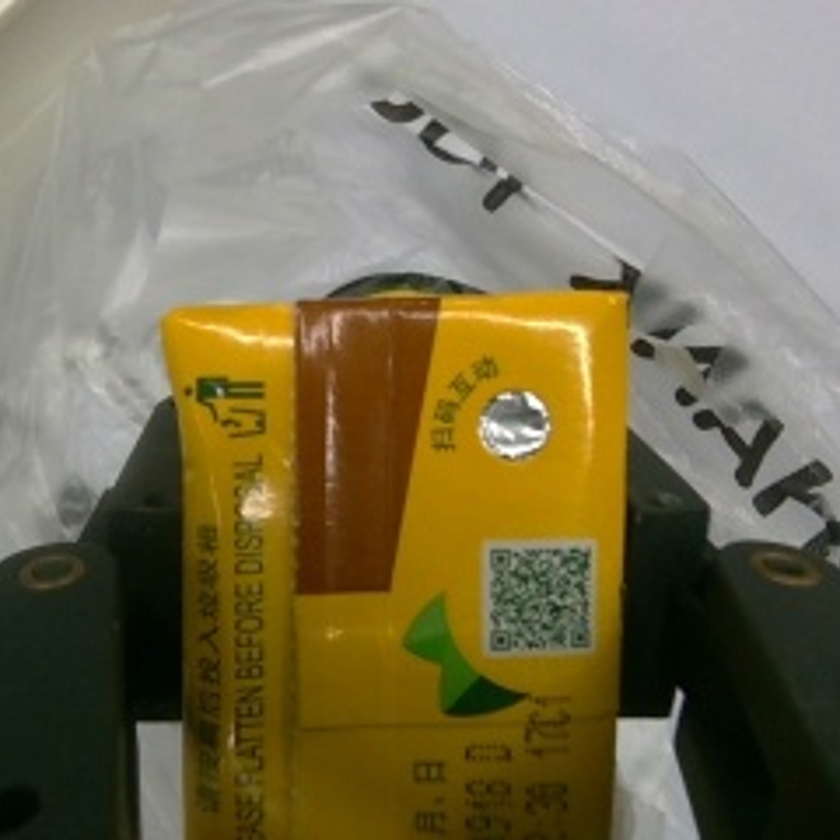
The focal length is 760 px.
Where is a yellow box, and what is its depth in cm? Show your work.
Location: (407, 425)
Endpoints: (187, 567), (621, 567)
Size in pixels = 621 - 187 = 434 px
True size ≈ 4.3 cm
Distance = focal length × true size / size in pixels = 760 × 4.3 / 434 = 7.5 cm
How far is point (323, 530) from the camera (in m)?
0.074
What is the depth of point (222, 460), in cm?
7.5
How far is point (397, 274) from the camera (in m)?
0.246
